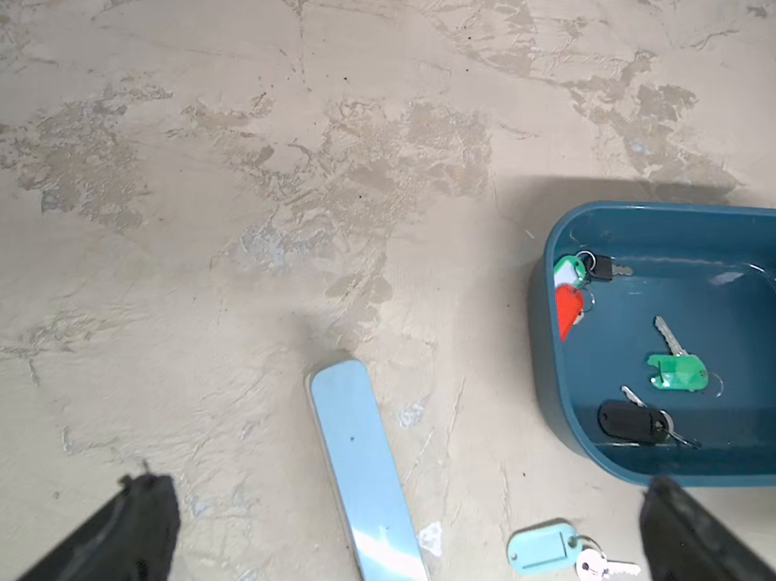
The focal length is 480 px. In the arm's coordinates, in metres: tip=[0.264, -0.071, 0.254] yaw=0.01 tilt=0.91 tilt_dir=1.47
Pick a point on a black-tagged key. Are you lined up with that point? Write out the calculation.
Black-tagged key: at (628, 423)
Spot straight below the gripper: (362, 478)
Offset right in the image ≈ 0.187 m
Offset up in the image ≈ 0.030 m
Image right, in the arm's axes = (cos(yaw), sin(yaw)) = (cos(0.01), sin(0.01)) = (1.000, 0.010)
Image up, in the arm's axes = (-sin(yaw), cos(yaw)) = (-0.010, 1.000)
Move = offset right * image right + offset up * image up = 0.187 * (1.000, 0.010) + 0.030 * (-0.010, 1.000) = (0.187, 0.032) m
Goal = tip + move = (0.264, -0.071) + (0.187, 0.032) = (0.451, -0.039) m
Length of the move = sqrt(0.187^2 + 0.032^2) = 0.190 m
Lined up (within 0.02 m)? 0.190 >= 0.02, so no
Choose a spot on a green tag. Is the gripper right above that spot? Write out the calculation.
Green tag: at (682, 374)
Spot straight below the gripper: (362, 478)
Offset right in the image ≈ 0.234 m
Offset up in the image ≈ 0.062 m
Image right, in the arm's axes = (cos(yaw), sin(yaw)) = (cos(0.01), sin(0.01)) = (1.000, 0.010)
Image up, in the arm's axes = (-sin(yaw), cos(yaw)) = (-0.010, 1.000)
Move = offset right * image right + offset up * image up = 0.234 * (1.000, 0.010) + 0.062 * (-0.010, 1.000) = (0.233, 0.064) m
Goal = tip + move = (0.264, -0.071) + (0.233, 0.064) = (0.497, -0.007) m
Length of the move = sqrt(0.233^2 + 0.064^2) = 0.242 m
Lined up (within 0.02 m)? 0.242 >= 0.02, so no
